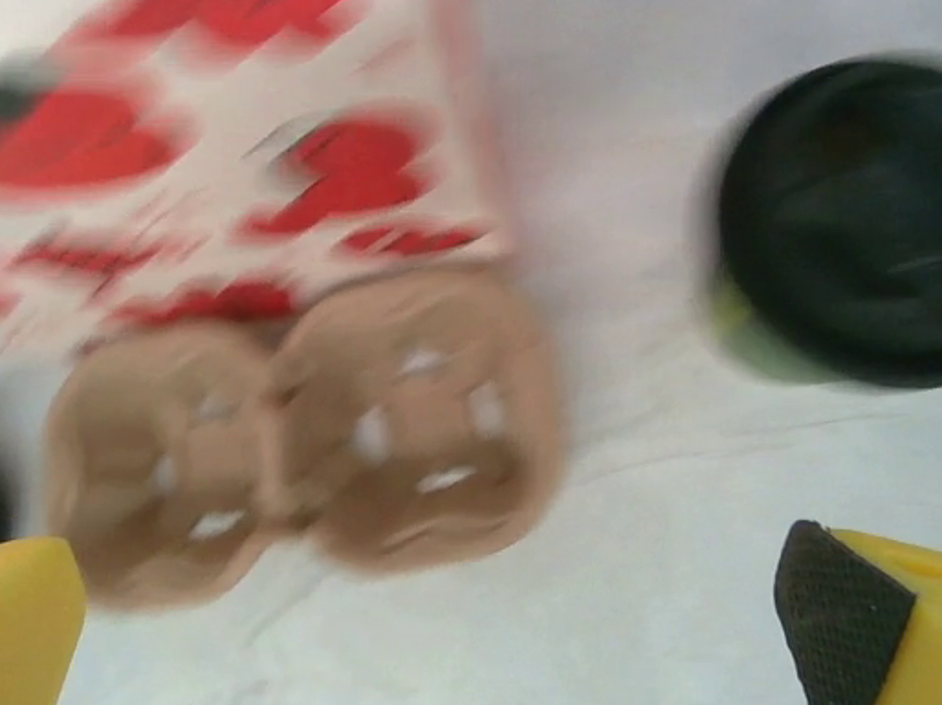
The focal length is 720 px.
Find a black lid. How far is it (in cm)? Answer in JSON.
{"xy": [865, 198], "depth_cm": 17.3}
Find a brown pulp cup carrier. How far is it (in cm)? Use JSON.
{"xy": [394, 436], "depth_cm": 30.4}
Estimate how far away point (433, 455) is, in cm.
29.9
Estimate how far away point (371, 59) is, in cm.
14.8
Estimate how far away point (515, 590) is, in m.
0.281
